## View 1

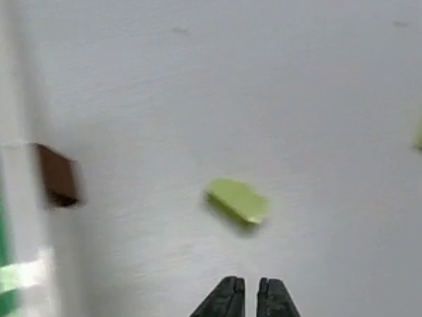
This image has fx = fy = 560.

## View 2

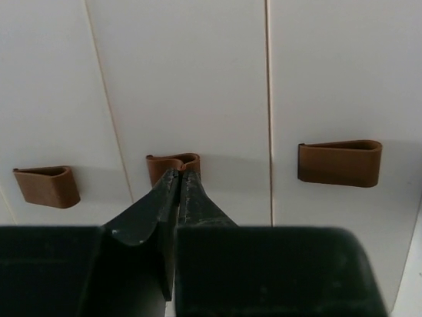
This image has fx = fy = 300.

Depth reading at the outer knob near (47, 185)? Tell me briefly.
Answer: 15.7 cm, roughly.
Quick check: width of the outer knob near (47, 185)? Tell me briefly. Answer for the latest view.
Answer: Best guess: 2.1 cm.
